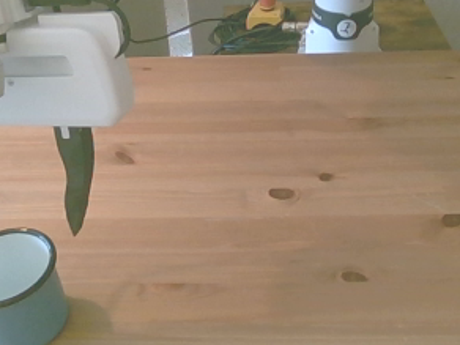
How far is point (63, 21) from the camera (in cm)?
40.6
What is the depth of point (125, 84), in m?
0.437
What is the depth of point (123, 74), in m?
0.436
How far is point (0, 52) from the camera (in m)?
0.421
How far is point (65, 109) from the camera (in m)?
0.426
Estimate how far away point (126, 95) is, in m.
0.439
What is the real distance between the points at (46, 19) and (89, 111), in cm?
6.8
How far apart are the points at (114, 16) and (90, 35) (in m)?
0.021
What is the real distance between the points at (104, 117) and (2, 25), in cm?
9.1
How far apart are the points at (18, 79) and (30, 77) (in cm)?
1.0
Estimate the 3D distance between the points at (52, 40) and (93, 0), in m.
0.038
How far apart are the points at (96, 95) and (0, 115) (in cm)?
7.8
